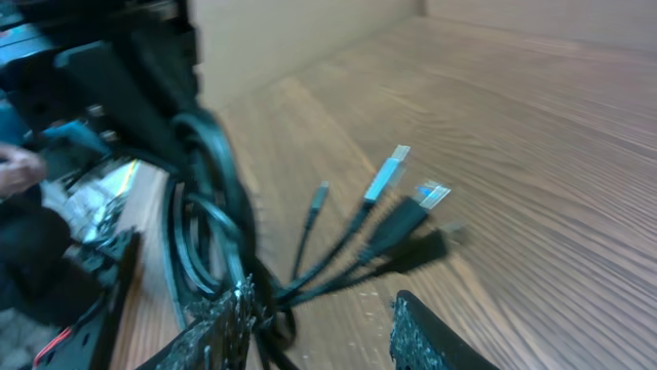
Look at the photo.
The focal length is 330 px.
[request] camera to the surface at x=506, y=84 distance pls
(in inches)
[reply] Roughly 19.2 inches from the viewpoint.
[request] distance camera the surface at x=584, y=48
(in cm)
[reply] That's 48.5 centimetres.
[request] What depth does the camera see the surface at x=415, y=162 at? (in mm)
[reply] Depth: 426 millimetres.
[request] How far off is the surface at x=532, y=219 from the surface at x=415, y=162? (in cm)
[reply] Around 15.5 centimetres.
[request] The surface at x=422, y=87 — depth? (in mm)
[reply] It's roughly 572 millimetres from the lens.
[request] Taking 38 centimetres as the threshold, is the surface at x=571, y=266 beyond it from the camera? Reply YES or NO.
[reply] NO.
